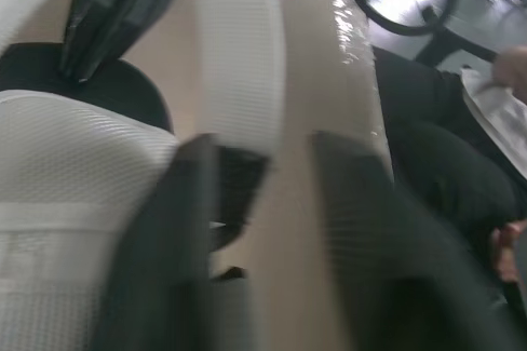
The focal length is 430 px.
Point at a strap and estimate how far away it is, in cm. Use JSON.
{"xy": [229, 11], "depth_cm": 9.6}
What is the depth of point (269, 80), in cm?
9.3
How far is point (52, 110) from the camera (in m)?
0.105
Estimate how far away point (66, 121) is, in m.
0.104
